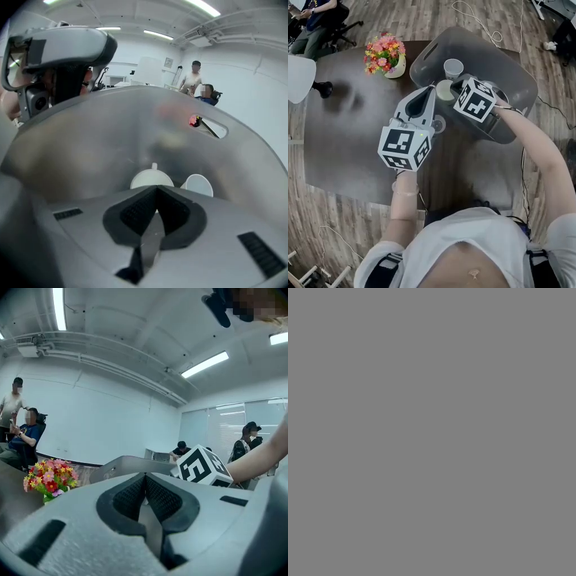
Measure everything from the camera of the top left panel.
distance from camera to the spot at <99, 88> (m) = 2.507
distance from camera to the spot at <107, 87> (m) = 4.353
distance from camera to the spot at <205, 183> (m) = 0.157
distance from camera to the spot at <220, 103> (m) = 1.685
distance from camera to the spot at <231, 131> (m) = 0.106
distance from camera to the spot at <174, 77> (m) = 4.002
